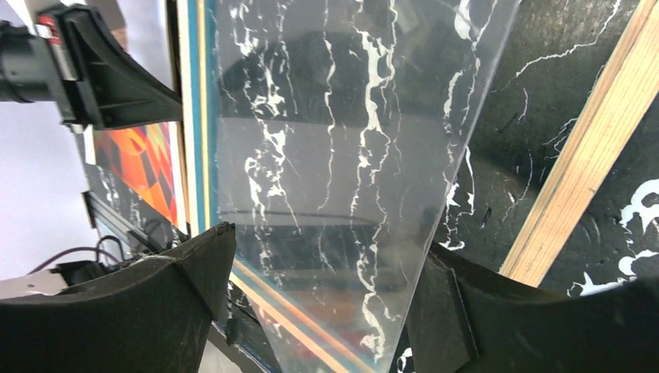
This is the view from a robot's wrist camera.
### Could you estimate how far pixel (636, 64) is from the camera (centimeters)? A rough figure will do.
14

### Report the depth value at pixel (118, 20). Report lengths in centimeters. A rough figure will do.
41

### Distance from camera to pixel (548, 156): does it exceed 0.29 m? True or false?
False.

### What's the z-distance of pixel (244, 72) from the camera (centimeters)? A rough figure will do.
30

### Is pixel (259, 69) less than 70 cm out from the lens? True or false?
True.

